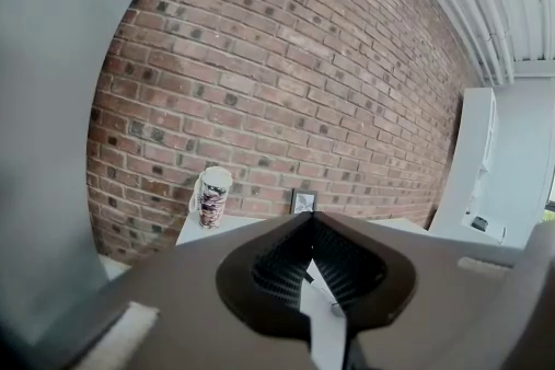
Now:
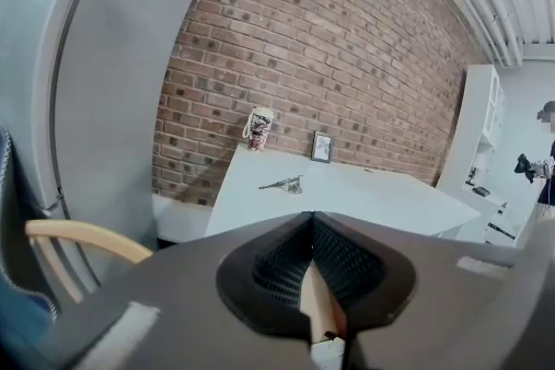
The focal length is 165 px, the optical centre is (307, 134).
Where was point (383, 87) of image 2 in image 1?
[379, 123]
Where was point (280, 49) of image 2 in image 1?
[243, 80]
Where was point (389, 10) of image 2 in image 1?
[386, 27]
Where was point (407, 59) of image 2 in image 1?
[406, 87]
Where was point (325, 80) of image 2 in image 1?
[307, 120]
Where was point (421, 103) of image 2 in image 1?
[420, 137]
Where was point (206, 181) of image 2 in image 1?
[157, 250]
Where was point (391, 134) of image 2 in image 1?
[387, 177]
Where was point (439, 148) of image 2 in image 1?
[435, 181]
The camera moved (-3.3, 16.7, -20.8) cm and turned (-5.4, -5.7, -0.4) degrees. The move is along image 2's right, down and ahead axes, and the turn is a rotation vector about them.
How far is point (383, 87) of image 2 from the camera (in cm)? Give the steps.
Same point in image 1: (379, 123)
Lens distortion: too large to triangulate
Depth by eye: about 92.8 cm
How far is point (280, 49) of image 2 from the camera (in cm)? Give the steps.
Same point in image 1: (243, 80)
Lens distortion: too large to triangulate
Depth by eye: about 70.9 cm
